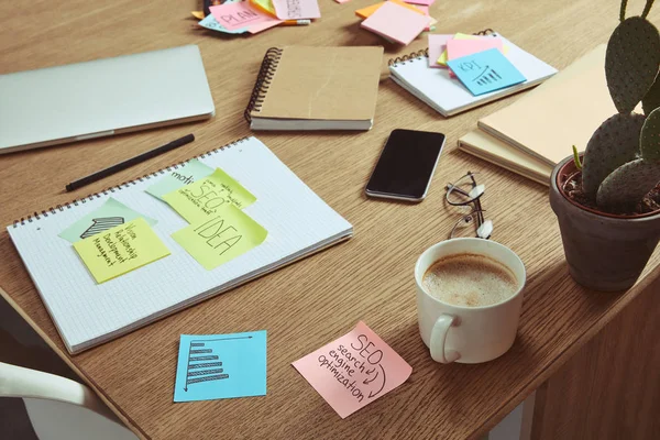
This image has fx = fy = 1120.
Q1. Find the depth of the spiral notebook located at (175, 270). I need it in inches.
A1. ~41.9 in

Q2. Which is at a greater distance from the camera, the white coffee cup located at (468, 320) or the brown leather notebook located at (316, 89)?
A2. the brown leather notebook

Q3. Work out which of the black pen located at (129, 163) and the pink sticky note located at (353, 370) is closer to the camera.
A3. the pink sticky note

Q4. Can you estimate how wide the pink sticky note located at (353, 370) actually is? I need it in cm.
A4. ~6.5 cm

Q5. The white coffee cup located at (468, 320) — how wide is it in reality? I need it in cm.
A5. ~8.6 cm

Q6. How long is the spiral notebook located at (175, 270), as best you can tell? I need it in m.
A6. ~0.284 m

